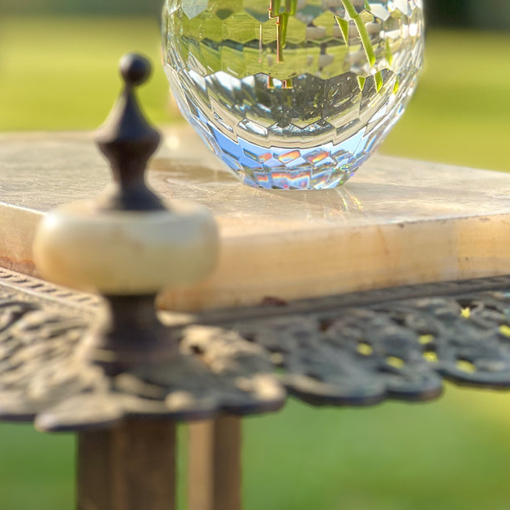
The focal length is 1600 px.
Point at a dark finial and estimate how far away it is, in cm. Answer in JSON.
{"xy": [129, 143], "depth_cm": 48.9}
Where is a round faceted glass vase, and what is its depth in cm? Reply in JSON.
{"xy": [292, 43], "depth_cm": 62.6}
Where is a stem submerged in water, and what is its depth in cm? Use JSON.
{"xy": [290, 7], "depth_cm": 62.9}
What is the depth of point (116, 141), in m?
0.490
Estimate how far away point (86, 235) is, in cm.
47.3
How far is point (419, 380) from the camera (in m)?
0.489
